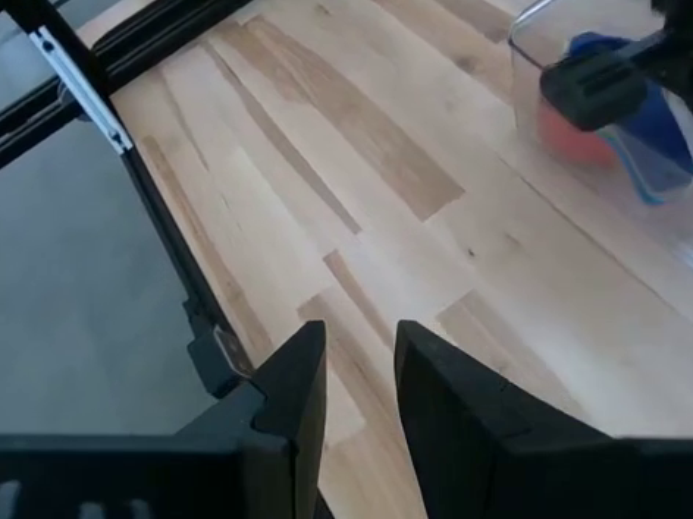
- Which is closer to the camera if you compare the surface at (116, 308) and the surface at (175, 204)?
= surface at (175, 204)
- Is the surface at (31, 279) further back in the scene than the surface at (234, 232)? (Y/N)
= Y
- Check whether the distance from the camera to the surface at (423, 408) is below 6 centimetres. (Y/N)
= N
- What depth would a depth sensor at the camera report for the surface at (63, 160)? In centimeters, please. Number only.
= 173.6
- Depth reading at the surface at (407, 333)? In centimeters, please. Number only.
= 10.0
